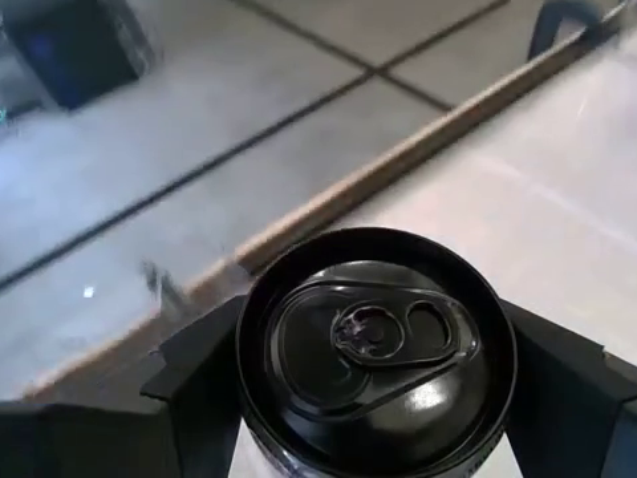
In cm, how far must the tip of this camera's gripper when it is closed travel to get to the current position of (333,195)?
32.2

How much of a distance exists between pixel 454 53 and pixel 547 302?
204.0cm

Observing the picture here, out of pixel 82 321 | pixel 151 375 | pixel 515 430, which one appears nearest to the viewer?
pixel 151 375

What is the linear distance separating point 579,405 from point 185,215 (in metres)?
1.716

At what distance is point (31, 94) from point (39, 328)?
1557 mm

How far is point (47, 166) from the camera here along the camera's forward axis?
2.051 metres

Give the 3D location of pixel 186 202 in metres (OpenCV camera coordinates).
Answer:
(-0.525, -0.145, 1.735)

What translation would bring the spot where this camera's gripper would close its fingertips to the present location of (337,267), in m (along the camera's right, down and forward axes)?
(-0.009, -0.013, -0.009)

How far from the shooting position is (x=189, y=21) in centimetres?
281.4

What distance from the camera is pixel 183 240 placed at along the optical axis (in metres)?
1.602

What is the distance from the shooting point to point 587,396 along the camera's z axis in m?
0.064

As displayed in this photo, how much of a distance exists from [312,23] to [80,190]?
1591 millimetres

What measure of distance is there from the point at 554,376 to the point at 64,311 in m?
1.718

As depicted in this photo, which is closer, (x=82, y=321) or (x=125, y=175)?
(x=82, y=321)

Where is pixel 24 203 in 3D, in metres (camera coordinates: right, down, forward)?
(-1.281, -0.153, 1.907)

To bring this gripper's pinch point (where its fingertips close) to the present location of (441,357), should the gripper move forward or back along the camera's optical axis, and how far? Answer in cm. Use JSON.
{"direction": "back", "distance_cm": 2.7}

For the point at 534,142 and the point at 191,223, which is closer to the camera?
the point at 534,142

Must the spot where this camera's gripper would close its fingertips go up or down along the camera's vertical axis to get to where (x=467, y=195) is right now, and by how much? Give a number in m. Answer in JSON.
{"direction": "up", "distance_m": 0.063}

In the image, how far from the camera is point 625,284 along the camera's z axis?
0.333m

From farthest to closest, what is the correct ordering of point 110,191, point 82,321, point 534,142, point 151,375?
point 110,191
point 82,321
point 534,142
point 151,375

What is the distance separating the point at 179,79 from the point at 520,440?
2.568 m

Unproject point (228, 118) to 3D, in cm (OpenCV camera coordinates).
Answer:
(-41.9, -56.3, 203.8)

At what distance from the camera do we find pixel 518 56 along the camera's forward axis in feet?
6.433

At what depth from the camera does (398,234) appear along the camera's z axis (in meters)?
0.101

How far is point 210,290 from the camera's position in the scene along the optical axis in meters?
0.389

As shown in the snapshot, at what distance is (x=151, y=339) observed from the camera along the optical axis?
1.205ft
